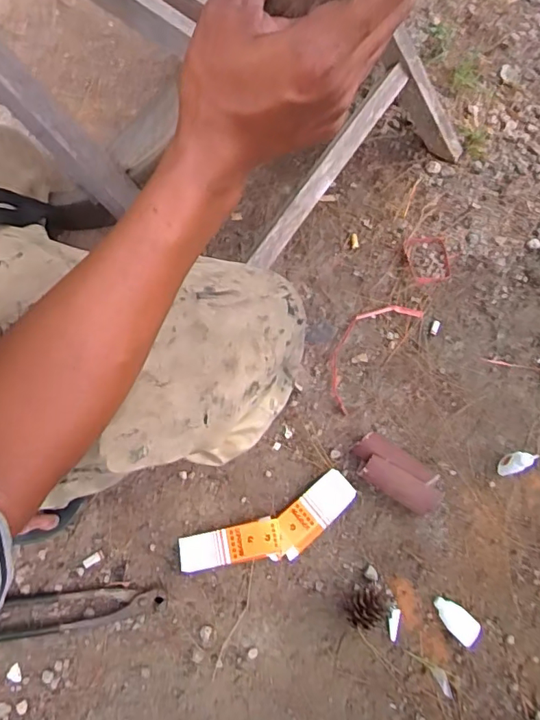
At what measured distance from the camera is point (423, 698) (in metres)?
0.61

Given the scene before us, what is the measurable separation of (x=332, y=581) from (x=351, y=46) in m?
0.59

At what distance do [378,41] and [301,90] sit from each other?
0.05m

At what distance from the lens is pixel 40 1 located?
954 millimetres

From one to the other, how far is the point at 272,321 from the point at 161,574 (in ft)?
1.18

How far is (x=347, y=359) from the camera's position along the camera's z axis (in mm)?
747

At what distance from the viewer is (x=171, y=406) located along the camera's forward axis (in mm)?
431

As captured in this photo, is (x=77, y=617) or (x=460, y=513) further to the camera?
(x=460, y=513)

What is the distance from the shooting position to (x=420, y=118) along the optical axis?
835mm

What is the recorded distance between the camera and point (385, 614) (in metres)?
0.61

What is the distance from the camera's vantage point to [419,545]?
0.67m

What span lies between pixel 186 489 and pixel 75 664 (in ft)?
0.77

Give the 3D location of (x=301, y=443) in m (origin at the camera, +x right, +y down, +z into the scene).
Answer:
(0.043, 0.114, 0.710)

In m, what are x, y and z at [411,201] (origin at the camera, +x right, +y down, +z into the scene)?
(0.230, -0.257, 0.844)

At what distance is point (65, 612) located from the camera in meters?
0.63

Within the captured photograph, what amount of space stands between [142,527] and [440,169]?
72.4cm

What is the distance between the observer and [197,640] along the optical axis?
62.0 cm

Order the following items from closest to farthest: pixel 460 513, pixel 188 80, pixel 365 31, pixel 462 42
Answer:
1. pixel 365 31
2. pixel 188 80
3. pixel 460 513
4. pixel 462 42

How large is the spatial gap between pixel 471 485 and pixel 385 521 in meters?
0.13

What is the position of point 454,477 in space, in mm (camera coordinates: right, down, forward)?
(250, 159, 702)

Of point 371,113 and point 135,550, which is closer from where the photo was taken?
point 135,550

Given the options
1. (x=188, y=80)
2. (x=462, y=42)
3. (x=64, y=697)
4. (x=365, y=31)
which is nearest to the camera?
(x=365, y=31)

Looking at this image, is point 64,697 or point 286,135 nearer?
point 286,135
